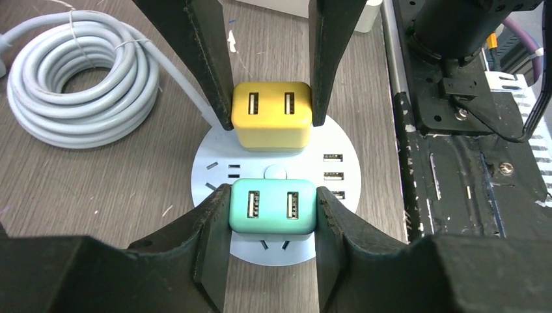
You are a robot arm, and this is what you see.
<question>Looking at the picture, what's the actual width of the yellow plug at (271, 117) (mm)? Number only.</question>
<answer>39</answer>
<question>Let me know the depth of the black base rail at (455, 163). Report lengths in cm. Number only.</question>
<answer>22.8</answer>
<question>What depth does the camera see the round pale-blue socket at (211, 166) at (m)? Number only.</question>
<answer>0.182</answer>
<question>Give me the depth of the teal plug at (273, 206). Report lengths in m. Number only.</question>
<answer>0.127</answer>
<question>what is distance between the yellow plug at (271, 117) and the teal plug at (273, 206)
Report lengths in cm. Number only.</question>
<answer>4.3</answer>
